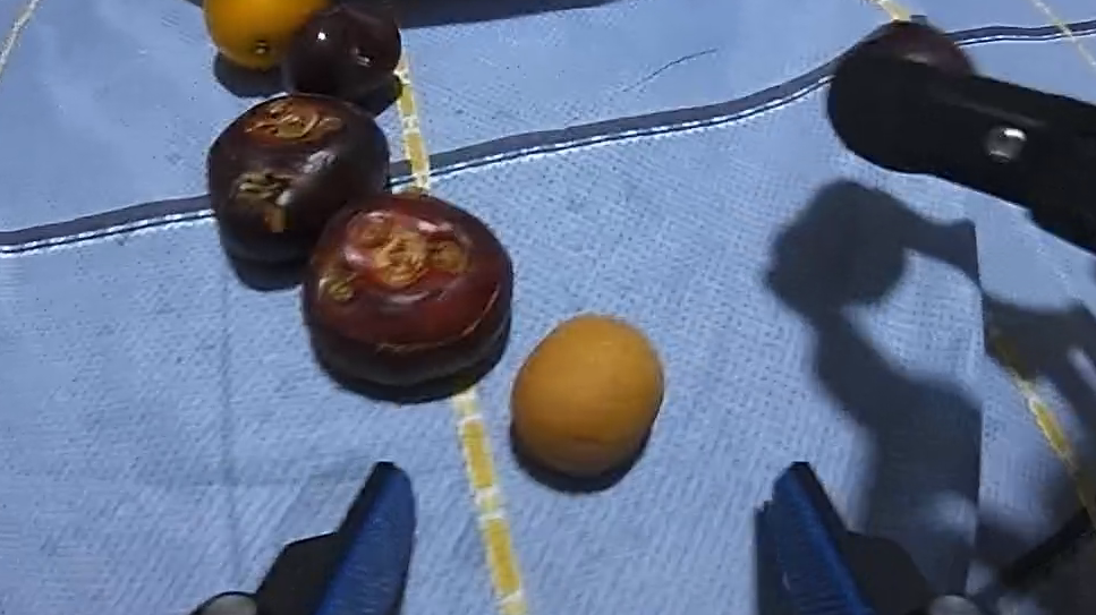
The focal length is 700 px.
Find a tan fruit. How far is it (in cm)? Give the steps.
Location: (588, 393)
Edge pixels: (517, 371), (652, 428)
Apparent size = sqrt((652 - 517)^2 + (428 - 371)^2) = 147 px
Actual size ≈ 2.6 cm
Depth = focal length * actual size / apparent size = 700 * 2.6 / 147 = 12.4 cm
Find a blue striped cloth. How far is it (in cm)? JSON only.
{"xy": [33, 463], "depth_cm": 11.5}
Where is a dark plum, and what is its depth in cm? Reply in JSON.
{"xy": [342, 49], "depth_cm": 15.9}
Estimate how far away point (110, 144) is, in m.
0.164
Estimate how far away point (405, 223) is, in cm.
13.3
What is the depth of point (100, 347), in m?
0.132
